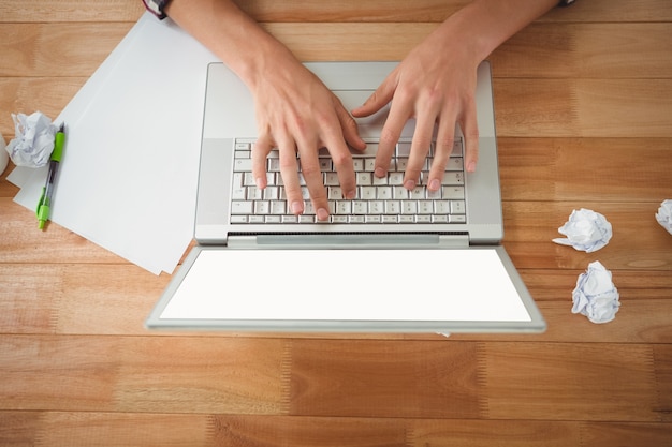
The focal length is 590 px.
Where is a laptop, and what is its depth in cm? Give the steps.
Location: (358, 239)
Endpoints: (196, 223), (506, 252)
Size in the image = √((506 - 196)² + (252 - 223)²) = 311 px
True size ≈ 35.6 cm
Depth = focal length × true size / size in the image = 590 × 35.6 / 311 = 67.5 cm
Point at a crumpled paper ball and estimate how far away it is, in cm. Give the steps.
Location: (596, 295)
Endpoints: (592, 263), (599, 322)
Size in the image = √((599 - 592)² + (322 - 263)²) = 59 px
True size ≈ 7.1 cm
Depth = focal length × true size / size in the image = 590 × 7.1 / 59 = 71.0 cm
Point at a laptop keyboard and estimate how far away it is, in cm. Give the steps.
Location: (368, 192)
Endpoints: (233, 190), (463, 192)
Size in the image = √((463 - 233)² + (192 - 190)²) = 230 px
True size ≈ 27.0 cm
Depth = focal length × true size / size in the image = 590 × 27.0 / 230 = 69.3 cm
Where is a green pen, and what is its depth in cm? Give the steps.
Location: (50, 177)
Endpoints: (40, 228), (63, 123)
Size in the image = √((63 - 40)² + (228 - 123)²) = 107 px
True size ≈ 14.0 cm
Depth = focal length × true size / size in the image = 590 × 14.0 / 107 = 77.2 cm
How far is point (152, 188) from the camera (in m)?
0.765
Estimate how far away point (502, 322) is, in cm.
54.6
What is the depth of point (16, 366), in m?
0.727
